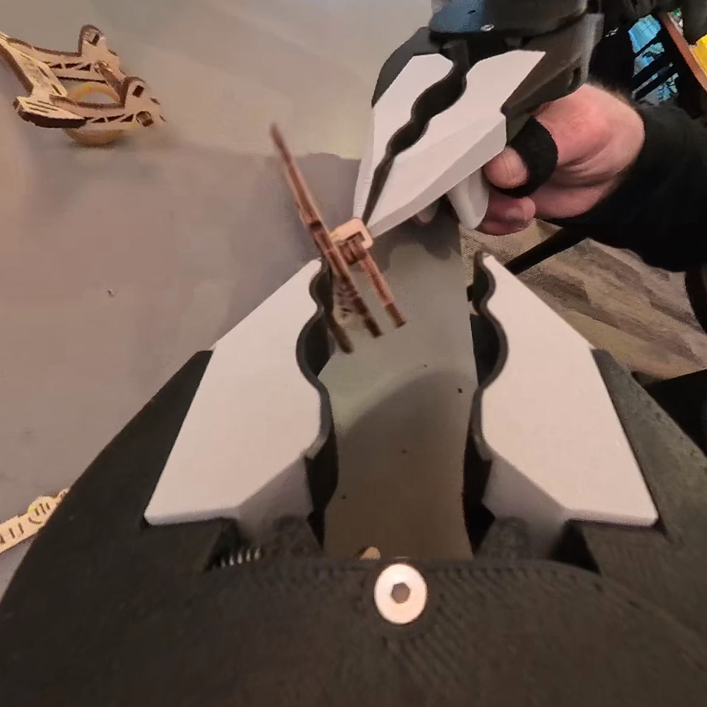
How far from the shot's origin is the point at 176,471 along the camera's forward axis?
0.243ft

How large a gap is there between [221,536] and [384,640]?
0.028m

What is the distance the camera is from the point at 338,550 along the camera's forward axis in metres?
0.155

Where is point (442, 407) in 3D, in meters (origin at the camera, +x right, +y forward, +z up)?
(0.045, 0.200, -0.023)

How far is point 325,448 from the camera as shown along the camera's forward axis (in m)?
0.076

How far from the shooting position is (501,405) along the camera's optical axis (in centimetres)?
7.7

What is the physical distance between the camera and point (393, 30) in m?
0.292

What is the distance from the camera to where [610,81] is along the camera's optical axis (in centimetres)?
200.1

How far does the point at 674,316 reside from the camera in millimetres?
2270

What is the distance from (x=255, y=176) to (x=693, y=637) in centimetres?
19.4

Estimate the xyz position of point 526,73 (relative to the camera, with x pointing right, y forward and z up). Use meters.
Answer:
(0.067, 0.141, 0.107)

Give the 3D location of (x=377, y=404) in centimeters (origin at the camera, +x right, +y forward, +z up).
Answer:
(1.2, 18.1, -1.9)

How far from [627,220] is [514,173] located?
0.431 ft

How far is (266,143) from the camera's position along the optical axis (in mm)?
194

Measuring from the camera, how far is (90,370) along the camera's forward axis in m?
0.134
